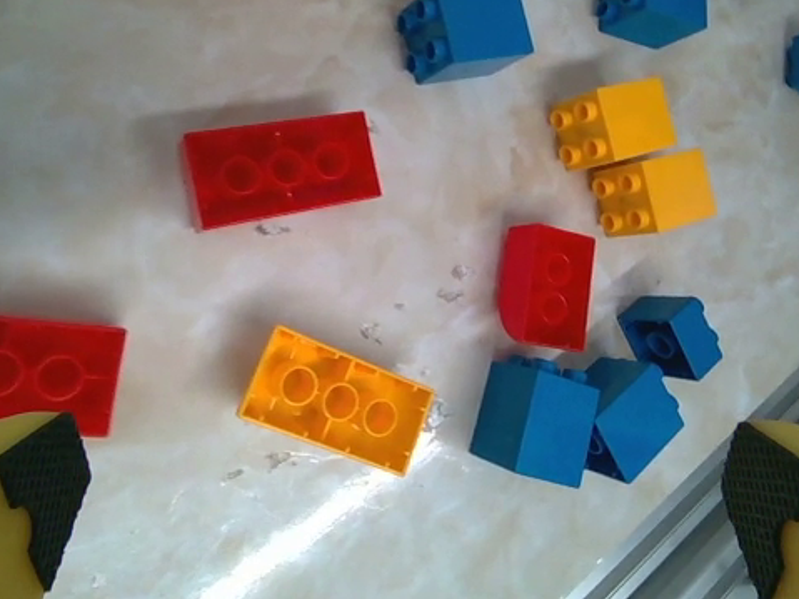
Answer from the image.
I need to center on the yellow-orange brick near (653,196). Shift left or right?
right
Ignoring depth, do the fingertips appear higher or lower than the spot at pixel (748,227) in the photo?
lower
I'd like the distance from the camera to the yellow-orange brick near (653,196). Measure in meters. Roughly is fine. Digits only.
0.28
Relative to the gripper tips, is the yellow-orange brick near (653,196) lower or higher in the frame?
higher
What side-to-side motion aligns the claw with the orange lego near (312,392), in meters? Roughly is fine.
0.03 left
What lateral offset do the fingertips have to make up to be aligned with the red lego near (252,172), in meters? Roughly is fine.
0.05 left
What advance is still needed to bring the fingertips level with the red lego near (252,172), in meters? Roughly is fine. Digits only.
0.13
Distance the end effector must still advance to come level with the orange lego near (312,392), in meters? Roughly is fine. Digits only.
0.10
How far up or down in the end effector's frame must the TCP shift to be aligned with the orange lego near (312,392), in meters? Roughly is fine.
0.08 down
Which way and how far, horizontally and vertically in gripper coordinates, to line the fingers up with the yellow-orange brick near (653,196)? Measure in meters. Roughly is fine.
0.11 right, then 0.04 down
